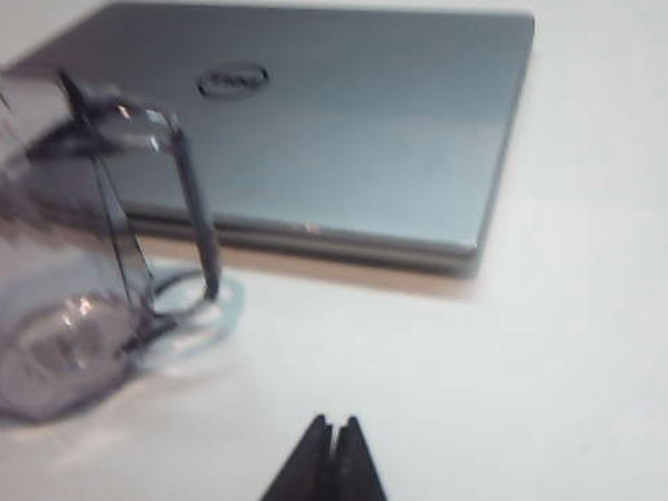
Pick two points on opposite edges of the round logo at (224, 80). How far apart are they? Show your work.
Real size ≈ 4.2 cm
Endpoints: (198, 80), (267, 80)
Apparent size = 267 - 198 = 69 px
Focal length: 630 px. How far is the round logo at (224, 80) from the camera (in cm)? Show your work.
Depth = focal length × real size / apparent size = 630 × 4.2 / 69 = 38.3 cm
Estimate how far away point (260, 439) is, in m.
0.206
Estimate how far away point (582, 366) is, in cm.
21.9
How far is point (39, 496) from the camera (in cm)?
19.5
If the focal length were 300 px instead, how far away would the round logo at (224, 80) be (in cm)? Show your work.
Depth = focal length × real size / apparent size = 300 × 4.2 / 69 = 18.3 cm
